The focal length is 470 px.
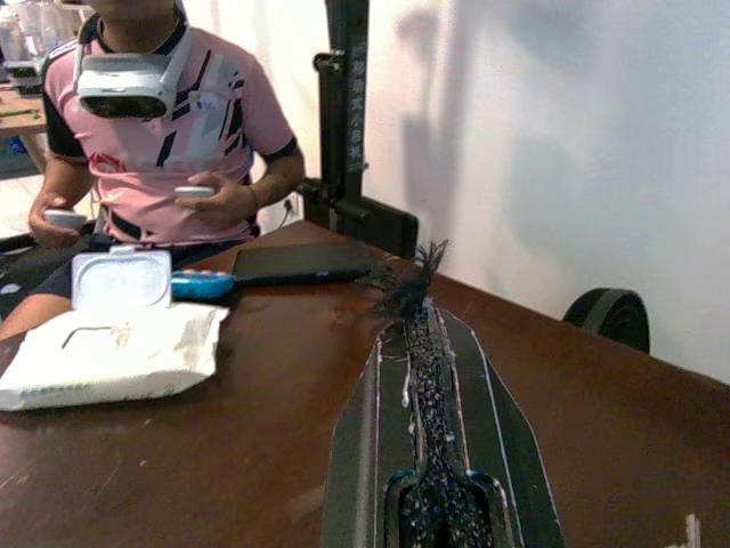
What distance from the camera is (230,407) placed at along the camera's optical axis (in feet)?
1.13

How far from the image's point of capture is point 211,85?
2.618ft

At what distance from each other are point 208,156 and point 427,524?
86.1cm

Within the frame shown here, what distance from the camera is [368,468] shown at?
0.07 m

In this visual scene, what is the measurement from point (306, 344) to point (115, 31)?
673 mm

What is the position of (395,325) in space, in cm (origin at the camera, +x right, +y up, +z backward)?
(0.5, -1.1, -9.8)

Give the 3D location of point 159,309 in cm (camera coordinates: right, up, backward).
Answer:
(-17.6, -3.2, -38.8)

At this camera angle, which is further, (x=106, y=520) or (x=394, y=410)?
(x=106, y=520)

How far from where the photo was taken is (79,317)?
37.7cm

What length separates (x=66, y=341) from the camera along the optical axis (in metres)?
0.35

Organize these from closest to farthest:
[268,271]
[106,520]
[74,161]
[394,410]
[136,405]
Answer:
[394,410] → [106,520] → [136,405] → [268,271] → [74,161]

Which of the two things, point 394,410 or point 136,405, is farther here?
point 136,405

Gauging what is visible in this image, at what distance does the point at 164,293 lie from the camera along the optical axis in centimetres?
39.8

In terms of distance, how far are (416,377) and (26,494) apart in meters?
0.31

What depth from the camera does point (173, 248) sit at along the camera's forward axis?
0.84 meters

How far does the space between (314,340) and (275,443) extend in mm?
113

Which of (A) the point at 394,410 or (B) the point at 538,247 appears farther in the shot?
(B) the point at 538,247

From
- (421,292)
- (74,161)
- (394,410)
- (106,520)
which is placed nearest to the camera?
(394,410)

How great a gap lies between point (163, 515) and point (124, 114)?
705mm

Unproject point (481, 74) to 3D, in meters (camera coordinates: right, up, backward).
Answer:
(0.225, 0.393, -0.927)

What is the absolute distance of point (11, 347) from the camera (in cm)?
39.0

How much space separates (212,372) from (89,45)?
71.4cm

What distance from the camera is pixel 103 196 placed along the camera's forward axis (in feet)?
2.82
